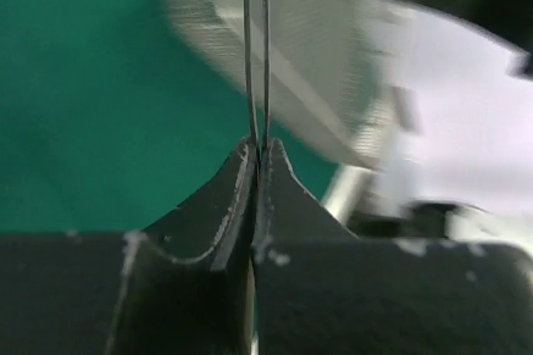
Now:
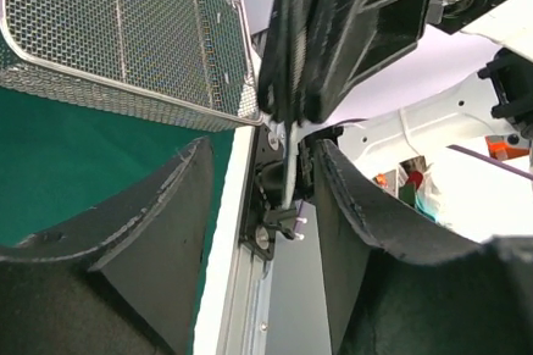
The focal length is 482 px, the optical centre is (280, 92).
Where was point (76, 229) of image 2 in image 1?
on the gripper
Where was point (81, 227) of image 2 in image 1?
on the gripper
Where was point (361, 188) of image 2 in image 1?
on the gripper
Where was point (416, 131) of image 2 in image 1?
out of view
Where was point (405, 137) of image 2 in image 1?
[527, 233]
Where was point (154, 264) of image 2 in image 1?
on the gripper
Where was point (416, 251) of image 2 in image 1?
on the gripper
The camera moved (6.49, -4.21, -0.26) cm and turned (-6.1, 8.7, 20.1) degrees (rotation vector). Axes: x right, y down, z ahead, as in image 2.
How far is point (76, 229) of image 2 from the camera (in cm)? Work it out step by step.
Same point in image 1: it moves with the camera, so can't triangulate
Depth by eye ≈ 7.8 cm
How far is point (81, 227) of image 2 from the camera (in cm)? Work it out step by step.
Same point in image 1: it moves with the camera, so can't triangulate
Depth by eye ≈ 8.0 cm
